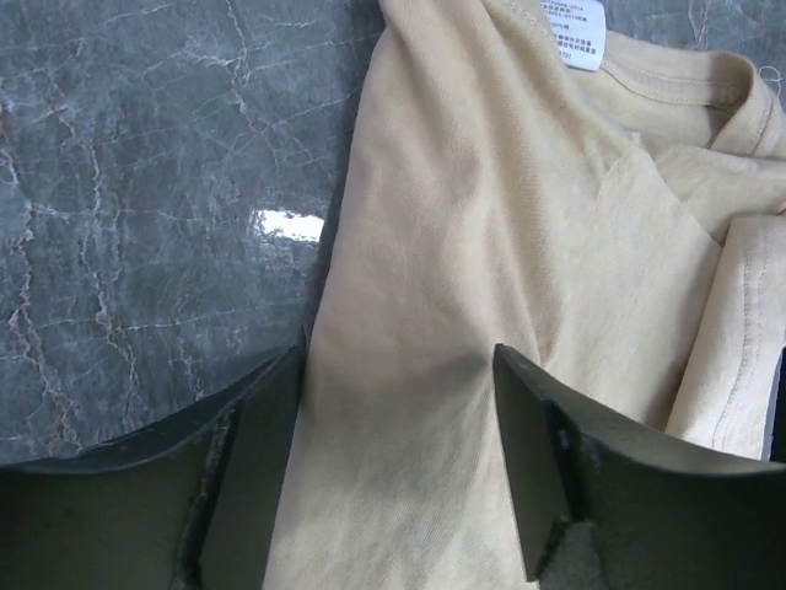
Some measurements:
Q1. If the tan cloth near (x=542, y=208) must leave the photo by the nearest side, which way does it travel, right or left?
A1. right

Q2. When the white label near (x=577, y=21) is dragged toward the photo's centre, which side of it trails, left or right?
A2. right

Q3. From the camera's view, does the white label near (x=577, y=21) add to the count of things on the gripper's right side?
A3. yes

